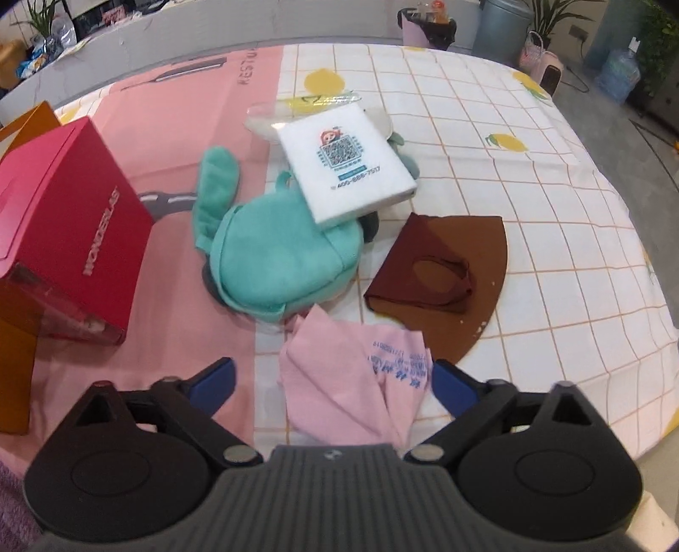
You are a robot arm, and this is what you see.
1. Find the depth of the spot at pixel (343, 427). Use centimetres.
16.0 centimetres or so.
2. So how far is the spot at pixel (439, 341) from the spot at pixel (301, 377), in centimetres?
Just about 8.6 centimetres.
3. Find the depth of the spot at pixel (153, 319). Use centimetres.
Around 19.7 centimetres.
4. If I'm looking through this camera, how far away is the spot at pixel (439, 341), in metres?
About 0.189 metres.
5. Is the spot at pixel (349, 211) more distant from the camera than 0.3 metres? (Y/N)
N
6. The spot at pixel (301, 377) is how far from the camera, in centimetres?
I'd estimate 17.6 centimetres.
